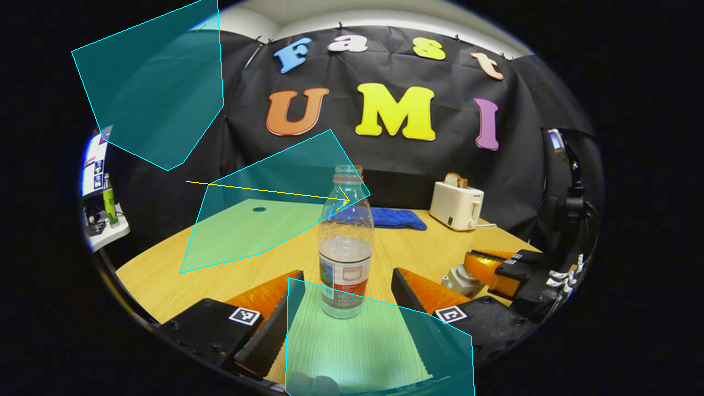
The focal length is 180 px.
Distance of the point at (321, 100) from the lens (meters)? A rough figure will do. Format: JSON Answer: {"value_m": 0.64}
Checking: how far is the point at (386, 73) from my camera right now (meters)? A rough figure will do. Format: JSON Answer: {"value_m": 0.57}
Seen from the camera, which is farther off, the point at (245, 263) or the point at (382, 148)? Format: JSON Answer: {"value": "point at (382, 148)"}
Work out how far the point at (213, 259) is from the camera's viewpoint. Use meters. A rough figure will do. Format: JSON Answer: {"value_m": 0.26}
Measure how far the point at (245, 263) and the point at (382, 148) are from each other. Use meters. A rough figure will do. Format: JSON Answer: {"value_m": 0.62}
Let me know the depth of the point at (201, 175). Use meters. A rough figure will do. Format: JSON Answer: {"value_m": 0.60}
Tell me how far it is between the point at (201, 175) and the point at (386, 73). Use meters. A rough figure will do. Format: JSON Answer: {"value_m": 1.01}
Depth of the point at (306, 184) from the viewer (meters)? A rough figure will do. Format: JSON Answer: {"value_m": 0.71}
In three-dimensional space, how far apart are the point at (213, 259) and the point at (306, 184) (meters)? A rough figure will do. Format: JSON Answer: {"value_m": 0.51}
